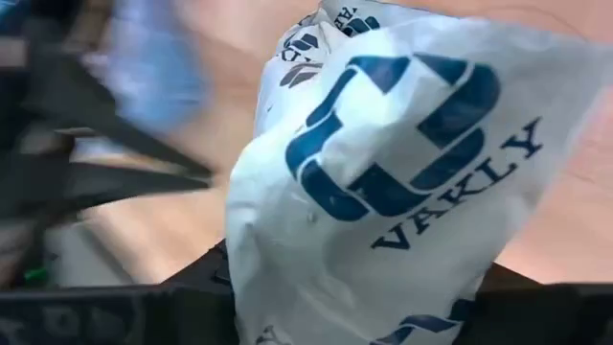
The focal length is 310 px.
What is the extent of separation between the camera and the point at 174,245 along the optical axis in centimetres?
29.6

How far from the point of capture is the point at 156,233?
0.309 metres

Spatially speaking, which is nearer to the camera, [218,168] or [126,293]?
[126,293]

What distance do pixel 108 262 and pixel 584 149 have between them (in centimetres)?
45.7

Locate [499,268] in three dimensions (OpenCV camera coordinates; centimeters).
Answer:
(4.0, 2.0, 6.4)

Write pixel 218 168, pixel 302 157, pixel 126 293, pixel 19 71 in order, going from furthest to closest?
pixel 218 168 → pixel 19 71 → pixel 302 157 → pixel 126 293

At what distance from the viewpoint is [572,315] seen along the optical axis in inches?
1.44

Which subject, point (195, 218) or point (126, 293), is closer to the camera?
point (126, 293)

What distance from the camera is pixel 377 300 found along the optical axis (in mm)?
65

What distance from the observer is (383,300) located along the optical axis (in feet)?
0.212

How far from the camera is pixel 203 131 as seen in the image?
244mm

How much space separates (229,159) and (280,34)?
0.316ft

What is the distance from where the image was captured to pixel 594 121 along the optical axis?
0.388ft

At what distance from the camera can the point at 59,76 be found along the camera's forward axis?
0.127 m

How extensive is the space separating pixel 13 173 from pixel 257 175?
116 millimetres

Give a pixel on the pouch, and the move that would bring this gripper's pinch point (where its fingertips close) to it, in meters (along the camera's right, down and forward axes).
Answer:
[383, 163], offset (0.003, -0.020, -0.053)

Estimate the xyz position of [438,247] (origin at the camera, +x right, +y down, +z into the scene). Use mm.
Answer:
(26, 15, 62)
